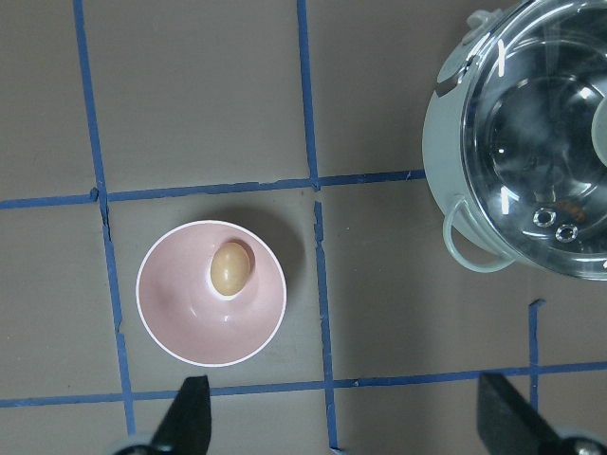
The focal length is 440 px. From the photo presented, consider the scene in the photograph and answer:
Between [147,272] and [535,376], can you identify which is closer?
[147,272]

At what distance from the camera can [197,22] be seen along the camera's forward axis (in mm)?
466

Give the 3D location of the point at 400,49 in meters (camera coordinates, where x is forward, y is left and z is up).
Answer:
(0.467, -0.099, 0.189)

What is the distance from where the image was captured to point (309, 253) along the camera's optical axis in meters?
0.496

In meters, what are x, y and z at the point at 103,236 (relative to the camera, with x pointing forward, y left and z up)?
(0.495, 0.230, -0.011)

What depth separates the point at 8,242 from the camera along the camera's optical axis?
49.7 cm

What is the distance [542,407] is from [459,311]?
15.6 centimetres

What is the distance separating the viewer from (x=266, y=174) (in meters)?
0.485

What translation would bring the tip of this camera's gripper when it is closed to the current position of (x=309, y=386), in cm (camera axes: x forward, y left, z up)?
(35.4, 0.9, -12.9)

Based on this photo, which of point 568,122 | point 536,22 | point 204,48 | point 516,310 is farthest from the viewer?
point 516,310

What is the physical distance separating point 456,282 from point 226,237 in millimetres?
264

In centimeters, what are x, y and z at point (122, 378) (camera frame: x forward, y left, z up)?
(51.7, 21.8, -17.9)

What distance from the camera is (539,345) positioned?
1.657 ft

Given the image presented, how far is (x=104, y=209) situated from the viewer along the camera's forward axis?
1.612 ft

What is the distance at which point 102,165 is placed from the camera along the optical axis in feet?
1.592

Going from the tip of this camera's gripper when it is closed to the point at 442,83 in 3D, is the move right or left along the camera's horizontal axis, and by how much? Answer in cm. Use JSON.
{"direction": "right", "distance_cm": 10.9}

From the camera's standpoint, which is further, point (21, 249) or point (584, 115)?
point (21, 249)

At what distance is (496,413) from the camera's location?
0.428 feet

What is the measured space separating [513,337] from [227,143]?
39.3cm

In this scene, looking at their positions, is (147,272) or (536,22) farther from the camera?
(147,272)

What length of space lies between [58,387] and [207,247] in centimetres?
25.1

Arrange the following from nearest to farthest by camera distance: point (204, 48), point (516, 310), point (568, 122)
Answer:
point (568, 122) → point (204, 48) → point (516, 310)

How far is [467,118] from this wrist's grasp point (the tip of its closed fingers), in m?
0.265

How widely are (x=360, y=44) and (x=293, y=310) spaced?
30.2cm

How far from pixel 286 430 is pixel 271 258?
21.8 cm

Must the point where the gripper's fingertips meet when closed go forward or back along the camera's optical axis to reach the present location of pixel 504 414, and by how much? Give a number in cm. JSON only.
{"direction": "back", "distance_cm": 3.5}

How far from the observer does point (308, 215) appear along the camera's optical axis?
0.491 meters
